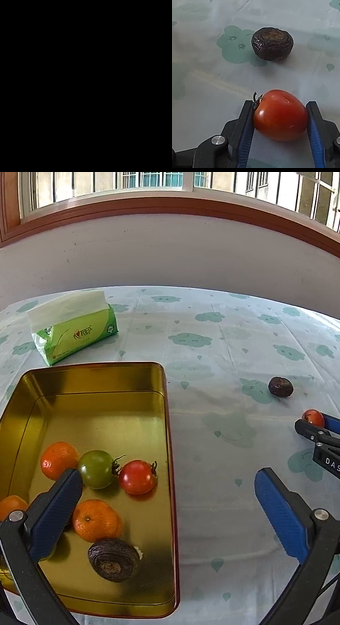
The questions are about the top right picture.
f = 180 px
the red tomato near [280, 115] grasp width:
3.3 cm
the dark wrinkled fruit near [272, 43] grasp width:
3.5 cm
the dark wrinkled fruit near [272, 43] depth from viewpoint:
14.7 cm
